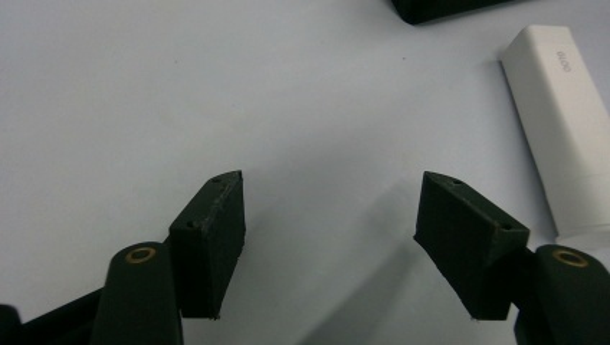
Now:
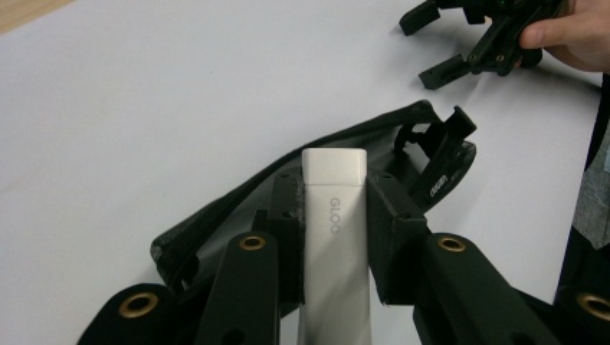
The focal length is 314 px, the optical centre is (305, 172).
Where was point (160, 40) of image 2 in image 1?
out of view
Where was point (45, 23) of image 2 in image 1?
out of view
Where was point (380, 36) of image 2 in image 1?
out of view
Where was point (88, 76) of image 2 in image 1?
out of view
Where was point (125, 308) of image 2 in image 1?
on the gripper
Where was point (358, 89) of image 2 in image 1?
out of view
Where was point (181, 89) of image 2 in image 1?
out of view
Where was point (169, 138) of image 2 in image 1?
out of view
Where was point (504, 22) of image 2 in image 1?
moved
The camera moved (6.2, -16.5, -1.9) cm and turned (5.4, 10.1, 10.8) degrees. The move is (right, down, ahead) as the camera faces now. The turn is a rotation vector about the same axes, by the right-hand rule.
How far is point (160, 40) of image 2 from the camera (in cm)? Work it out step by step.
Match in image 1: out of view, so can't triangulate
Depth ≈ 31.1 cm
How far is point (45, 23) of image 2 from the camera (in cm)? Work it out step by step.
Match in image 1: out of view, so can't triangulate
Depth ≈ 30.8 cm
